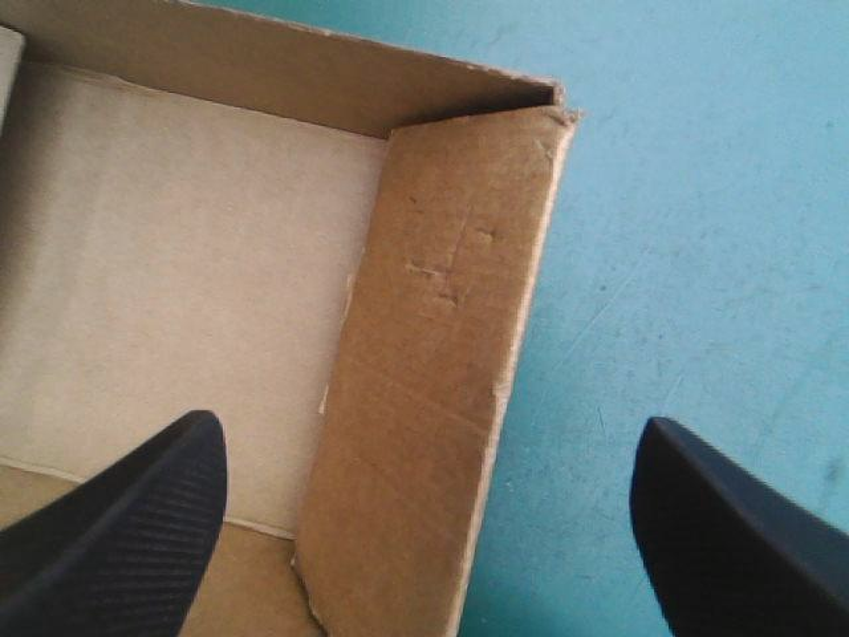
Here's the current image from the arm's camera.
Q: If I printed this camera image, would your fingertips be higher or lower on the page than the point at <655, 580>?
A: higher
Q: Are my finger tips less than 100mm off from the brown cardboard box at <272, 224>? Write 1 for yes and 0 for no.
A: 0
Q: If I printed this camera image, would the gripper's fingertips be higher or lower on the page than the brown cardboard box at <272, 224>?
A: lower
